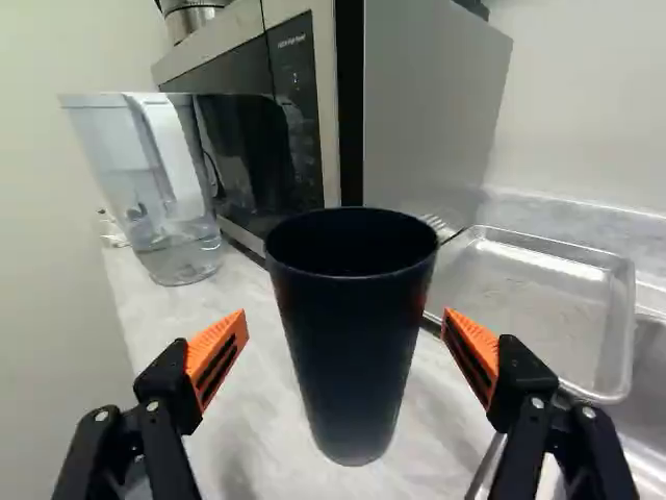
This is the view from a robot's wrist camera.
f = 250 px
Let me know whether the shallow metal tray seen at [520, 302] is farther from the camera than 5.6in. yes
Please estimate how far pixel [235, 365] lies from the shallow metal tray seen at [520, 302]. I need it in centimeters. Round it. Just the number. 36
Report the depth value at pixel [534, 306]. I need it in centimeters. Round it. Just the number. 32
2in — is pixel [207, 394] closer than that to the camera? no
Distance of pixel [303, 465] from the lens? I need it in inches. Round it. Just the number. 7
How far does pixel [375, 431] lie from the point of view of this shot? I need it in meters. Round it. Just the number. 0.15
